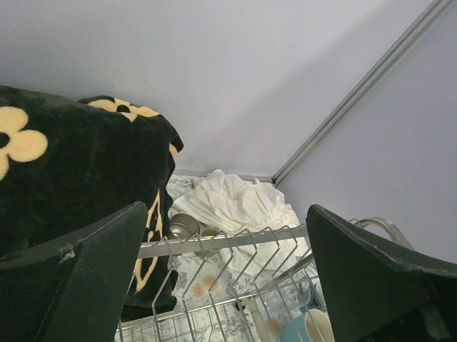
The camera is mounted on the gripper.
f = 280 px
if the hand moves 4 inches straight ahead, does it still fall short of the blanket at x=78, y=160 Yes
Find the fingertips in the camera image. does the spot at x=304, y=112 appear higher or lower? Higher
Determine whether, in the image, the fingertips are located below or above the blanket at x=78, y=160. Below
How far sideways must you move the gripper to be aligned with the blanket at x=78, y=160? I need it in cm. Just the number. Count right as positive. -21.4
